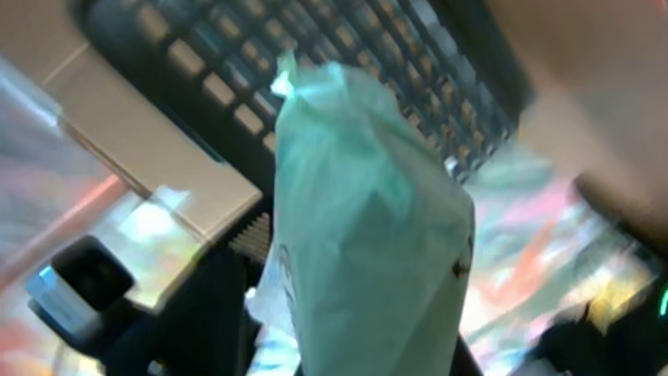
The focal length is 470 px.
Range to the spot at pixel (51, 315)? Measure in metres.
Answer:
0.276
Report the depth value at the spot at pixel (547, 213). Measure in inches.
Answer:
39.2
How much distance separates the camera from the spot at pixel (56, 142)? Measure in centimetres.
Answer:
83.8
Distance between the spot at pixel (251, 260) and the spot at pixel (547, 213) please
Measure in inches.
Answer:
33.4
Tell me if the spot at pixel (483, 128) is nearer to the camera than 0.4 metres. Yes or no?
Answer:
no
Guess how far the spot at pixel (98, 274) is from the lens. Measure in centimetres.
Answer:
29.0
